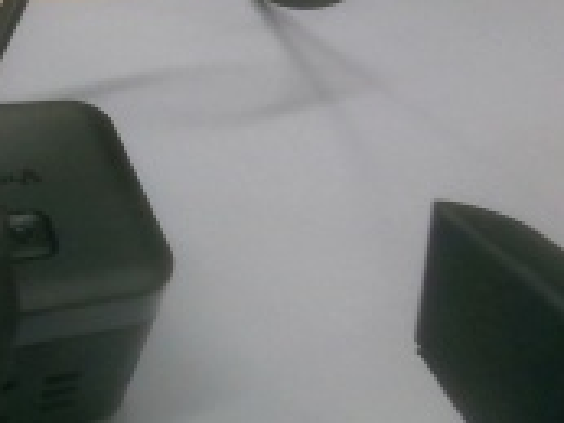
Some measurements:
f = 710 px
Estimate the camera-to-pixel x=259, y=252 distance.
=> About 23.5 centimetres
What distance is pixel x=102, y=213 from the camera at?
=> About 14.6 centimetres
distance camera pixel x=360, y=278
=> About 24.3 centimetres
